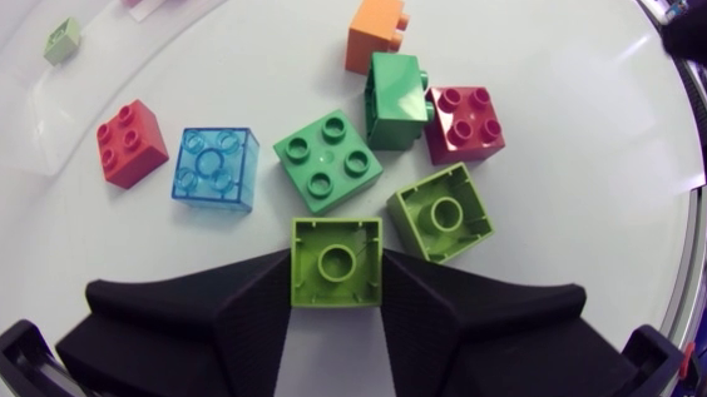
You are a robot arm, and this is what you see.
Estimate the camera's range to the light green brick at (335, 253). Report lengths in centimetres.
10 cm
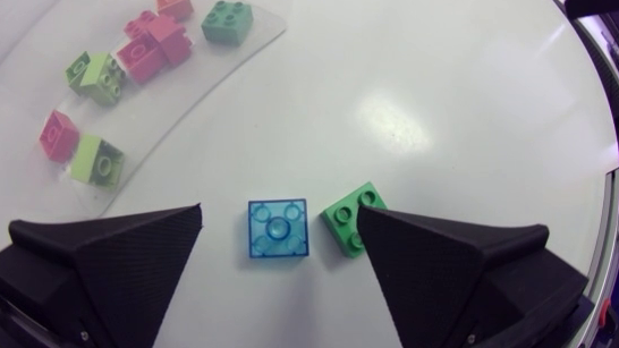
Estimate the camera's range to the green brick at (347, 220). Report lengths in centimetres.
13 cm
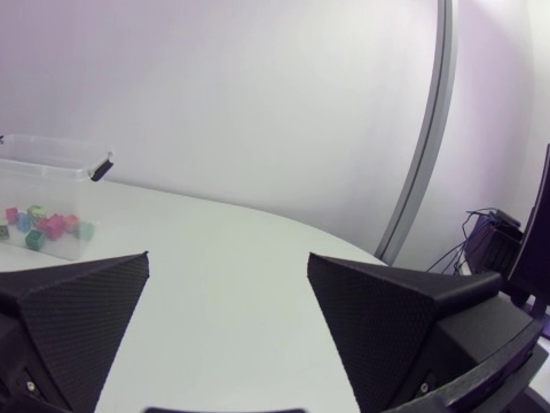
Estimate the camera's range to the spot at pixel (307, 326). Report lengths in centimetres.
41 cm
